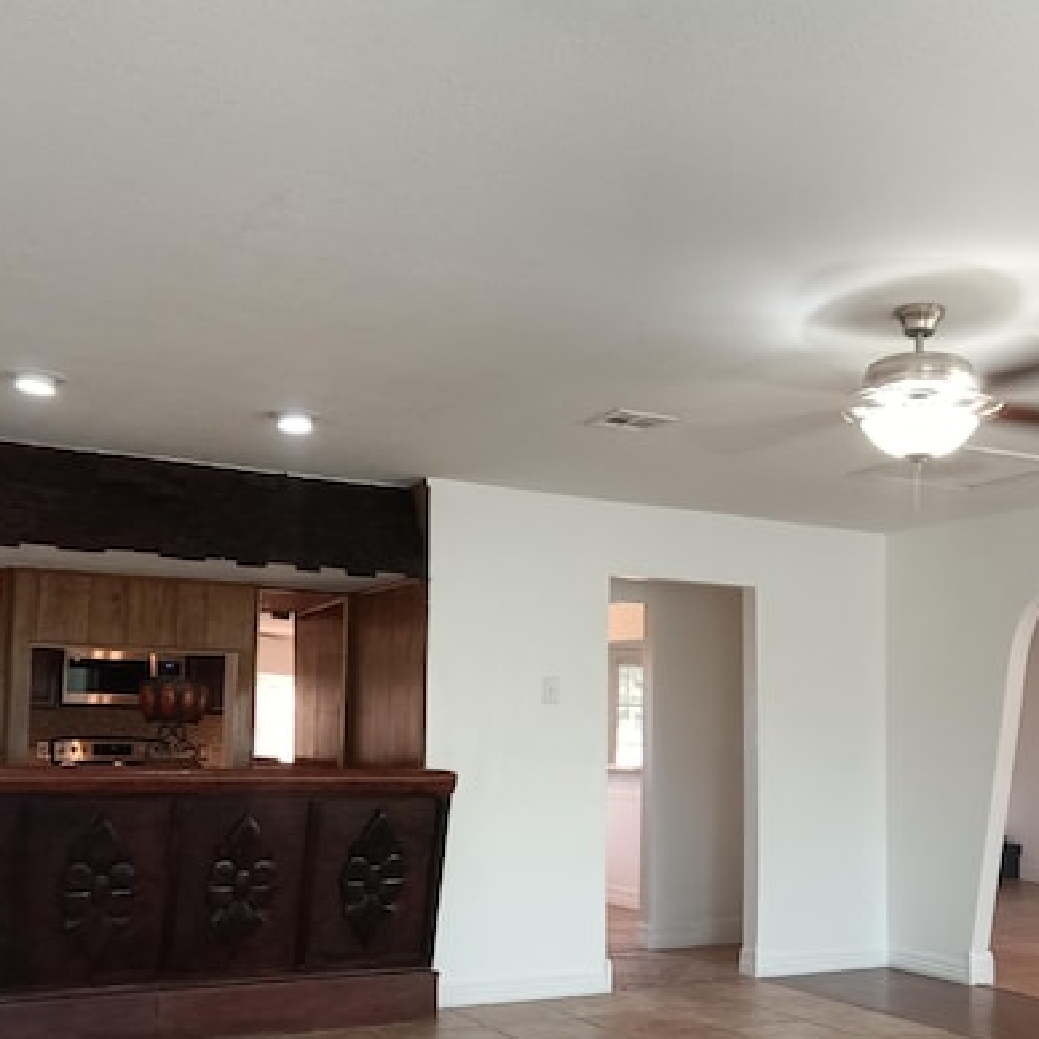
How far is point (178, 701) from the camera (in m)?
5.83
